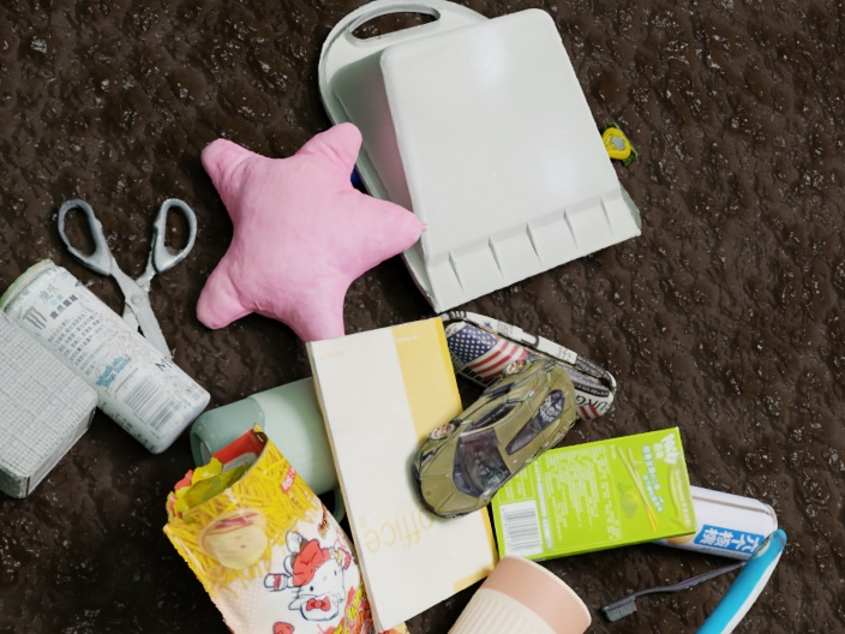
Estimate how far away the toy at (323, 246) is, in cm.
84.5
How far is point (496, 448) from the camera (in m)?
0.812
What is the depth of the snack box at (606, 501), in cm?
87.0
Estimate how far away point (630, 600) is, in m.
0.926
